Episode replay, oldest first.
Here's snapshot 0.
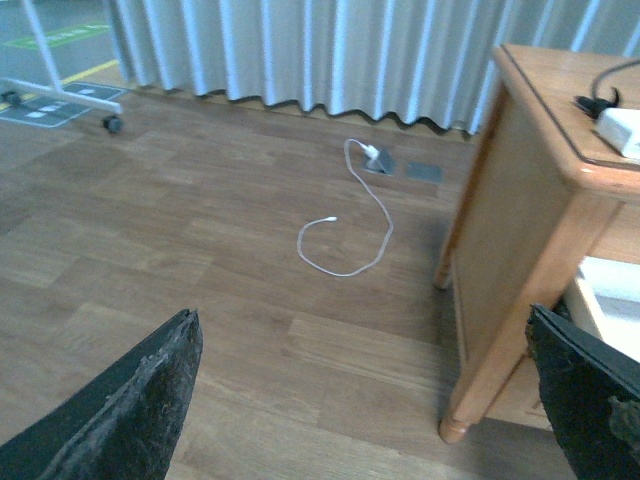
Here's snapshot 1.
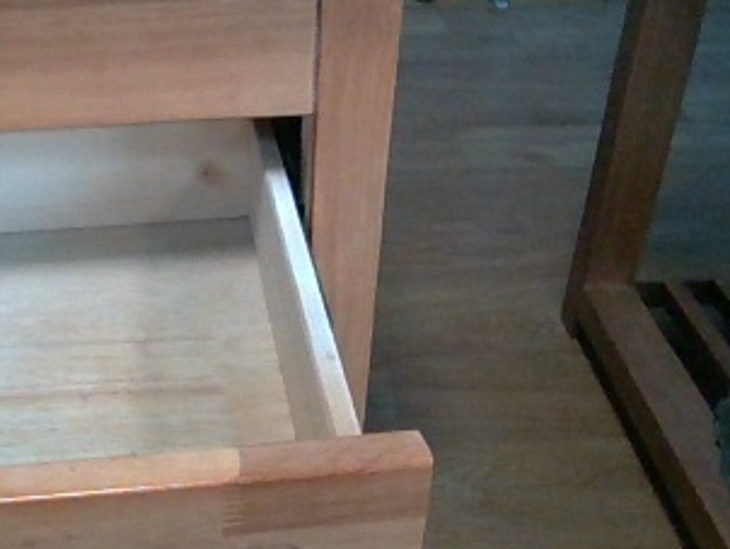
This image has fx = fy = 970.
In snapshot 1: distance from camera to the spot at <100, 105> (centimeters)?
41.2 centimeters
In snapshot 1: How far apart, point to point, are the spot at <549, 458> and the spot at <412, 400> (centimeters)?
12.3 centimeters
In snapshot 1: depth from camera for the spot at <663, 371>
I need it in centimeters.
84.3 centimeters
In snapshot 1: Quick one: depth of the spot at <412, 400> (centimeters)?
87.6 centimeters
